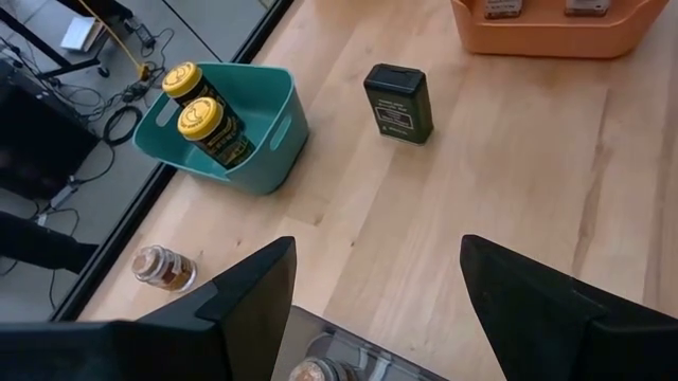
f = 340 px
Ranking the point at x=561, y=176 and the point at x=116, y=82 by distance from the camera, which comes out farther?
the point at x=116, y=82
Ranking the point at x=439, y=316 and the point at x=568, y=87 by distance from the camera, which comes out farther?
the point at x=568, y=87
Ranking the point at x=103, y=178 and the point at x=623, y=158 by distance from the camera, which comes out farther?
the point at x=103, y=178
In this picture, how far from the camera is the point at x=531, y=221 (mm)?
308mm
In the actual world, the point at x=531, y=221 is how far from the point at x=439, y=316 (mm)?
120mm
